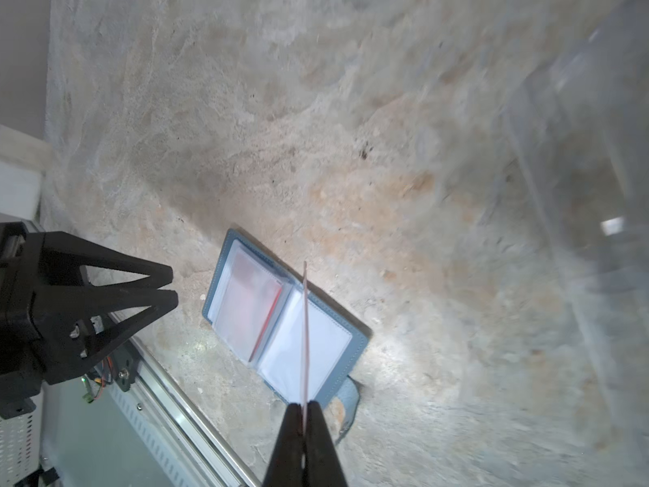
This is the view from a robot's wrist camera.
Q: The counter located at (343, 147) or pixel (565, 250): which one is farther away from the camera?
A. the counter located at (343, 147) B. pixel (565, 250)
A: A
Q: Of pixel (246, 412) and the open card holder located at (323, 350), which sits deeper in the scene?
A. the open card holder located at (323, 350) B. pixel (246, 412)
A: B
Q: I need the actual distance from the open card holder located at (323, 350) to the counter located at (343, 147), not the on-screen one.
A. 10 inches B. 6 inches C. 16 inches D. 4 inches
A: B
